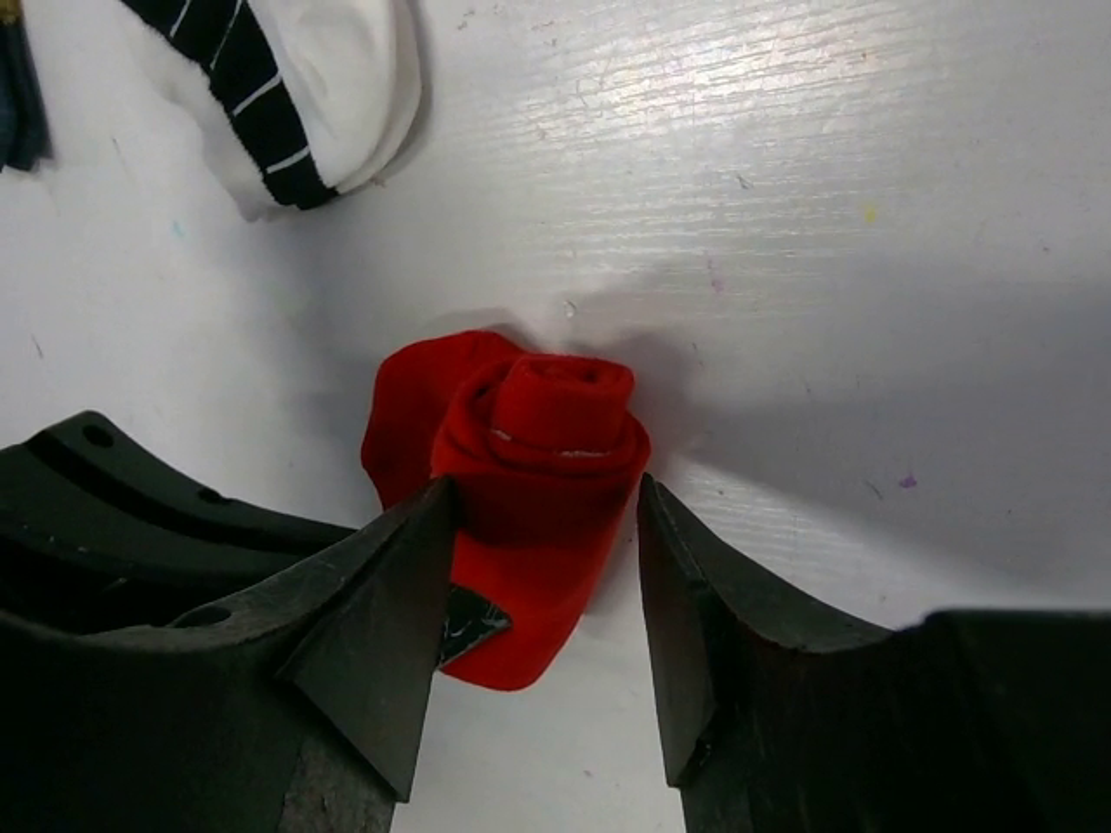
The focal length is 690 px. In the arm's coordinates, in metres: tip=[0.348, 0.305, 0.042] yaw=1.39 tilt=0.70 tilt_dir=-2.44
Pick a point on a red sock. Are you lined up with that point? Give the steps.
Red sock: at (542, 446)
Where the gripper would land if it went straight down: (545, 497)
Error right in the image ~ 0.001 m
Error up in the image ~ 0.014 m
Image right, in the arm's axes = (cos(yaw), sin(yaw)) = (cos(1.39), sin(1.39)) = (0.180, 0.984)
Image up, in the arm's axes = (-sin(yaw), cos(yaw)) = (-0.984, 0.180)
Move = error right * image right + error up * image up = 0.001 * (0.180, 0.984) + 0.014 * (-0.984, 0.180) = (-0.014, 0.004) m
Target = tip + move = (0.348, 0.305) + (-0.014, 0.004) = (0.334, 0.309) m
Length of the move = sqrt((-0.014)**2 + 0.004**2) = 0.015 m
Lined up (within 0.02 m)? 0.015 < 0.02, so yes
